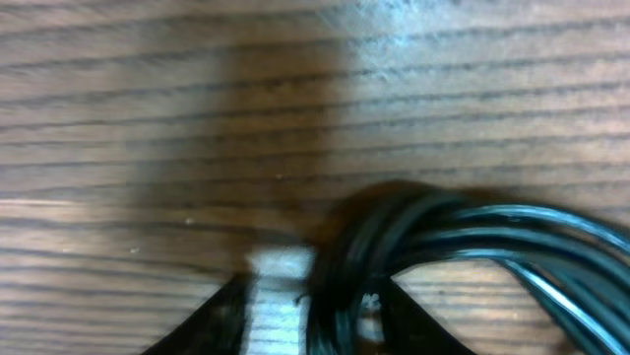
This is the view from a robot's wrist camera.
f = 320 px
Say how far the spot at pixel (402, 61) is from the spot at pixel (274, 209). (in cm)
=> 5.2 cm
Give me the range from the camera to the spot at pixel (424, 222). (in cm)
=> 9.2 cm
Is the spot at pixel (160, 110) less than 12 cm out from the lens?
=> yes
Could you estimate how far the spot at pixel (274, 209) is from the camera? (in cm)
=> 9.2 cm
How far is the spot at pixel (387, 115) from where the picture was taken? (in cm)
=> 8.5 cm
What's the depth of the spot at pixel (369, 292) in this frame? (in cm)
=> 9.6 cm
